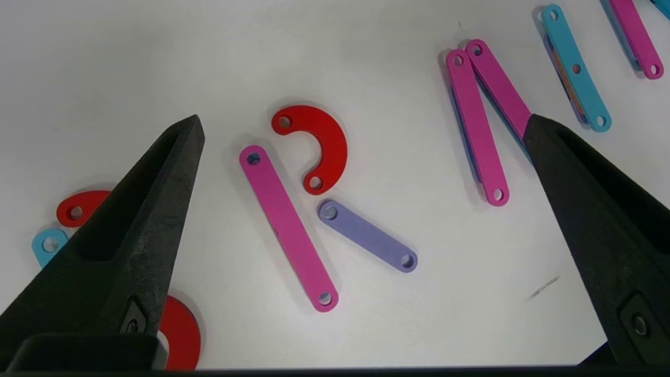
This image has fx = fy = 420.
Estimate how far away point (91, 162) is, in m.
0.279
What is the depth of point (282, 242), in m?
0.293
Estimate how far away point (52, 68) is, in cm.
27.8
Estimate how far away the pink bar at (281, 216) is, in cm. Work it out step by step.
Real size: about 13.1 cm
Endpoints: (246, 147), (329, 309)
Apparent size = sqrt((329 - 246)^2 + (309 - 147)^2) = 182 px
Distance from the camera = focal length * real size / apparent size = 420 * 13.1 / 182 = 30.2 cm
